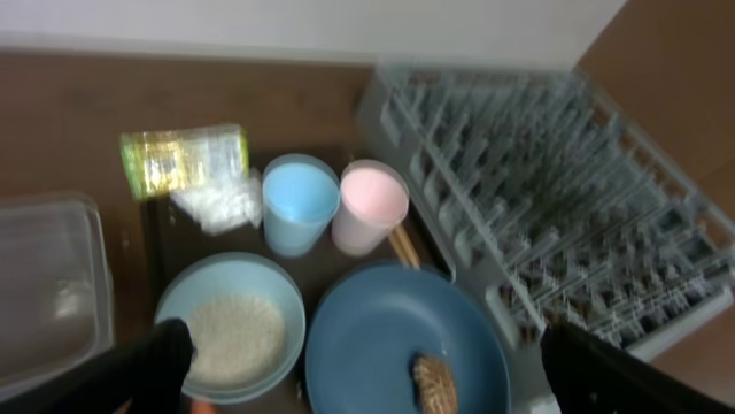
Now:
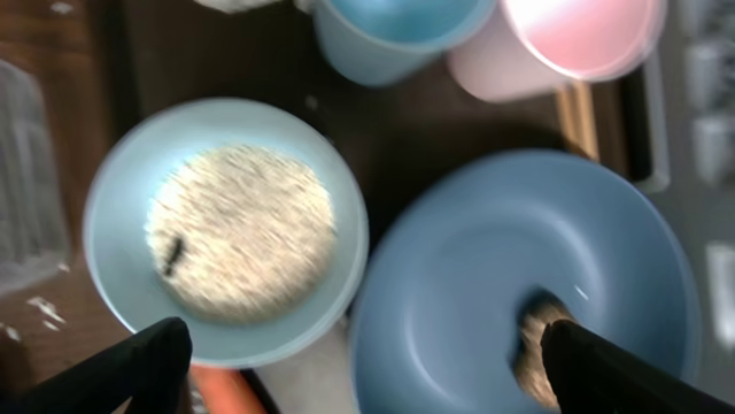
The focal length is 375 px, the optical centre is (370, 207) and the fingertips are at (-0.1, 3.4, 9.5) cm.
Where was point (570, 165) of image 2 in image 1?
[406, 272]
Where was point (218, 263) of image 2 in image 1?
[218, 360]
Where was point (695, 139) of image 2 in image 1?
[456, 250]
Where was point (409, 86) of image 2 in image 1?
[315, 252]
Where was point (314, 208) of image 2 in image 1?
[273, 323]
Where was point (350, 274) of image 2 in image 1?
[297, 344]
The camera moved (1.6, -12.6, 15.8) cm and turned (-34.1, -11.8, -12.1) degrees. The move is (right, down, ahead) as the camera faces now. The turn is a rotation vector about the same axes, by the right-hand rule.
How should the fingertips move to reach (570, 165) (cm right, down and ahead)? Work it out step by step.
In image 1: (406, 272)
Lens distortion: small
With the camera's turn undone = (406, 272) rotated by (34.1, 11.8, 12.1) degrees = (504, 53)
Parallax in y = 53 - 165 = -112 px
Pixels from centre = 53 - 207 = -154 px
Depth = (focal length * move down - pixels from centre * move ahead) / parallax = (375 * (-12.6) - (-154) * 15.8) / (-112) = (-4725 - (-2433.2)) / (-112) = -2291.8 / (-112) = 20.5 cm
Right of the camera ~ 11.1 cm
Down from the camera ~ -2.4 cm
From the fingertips = (right, down, depth) - fingertips = (11.1, -2.4, 20.5) - (-0.1, 3.4, 9.5) = (11.2, -5.8, 11.0) cm
If I closed now, would that point be between the fingertips? no
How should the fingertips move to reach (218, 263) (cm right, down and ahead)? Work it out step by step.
In image 1: (218, 360)
Lens distortion: small
With the camera's turn undone = (218, 360) rotated by (34.1, 11.8, 12.1) degrees = (304, 103)
Parallax in y = 103 - 263 = -160 px
Pixels from centre = 103 - 207 = -104 px
Depth = (focal length * move down - pixels from centre * move ahead) / parallax = (375 * (-12.6) - (-104) * 15.8) / (-160) = (-4725 - (-1643.2)) / (-160) = -3081.8 / (-160) = 19.3 cm
Right of the camera = (x - centre x) * depth / focal length = (218 - 370) * 19.3 / 375 = -7.8 cm
Down from the camera = (y - centre y) * depth / focal length = (263 - 207) * 19.3 / 375 = 2.9 cm
From the fingertips = (right, down, depth) - fingertips = (-7.8, 2.9, 19.3) - (-0.1, 3.4, 9.5) = (-7.7, -0.5, 9.8) cm
If I closed now, would that point be between the fingertips? no
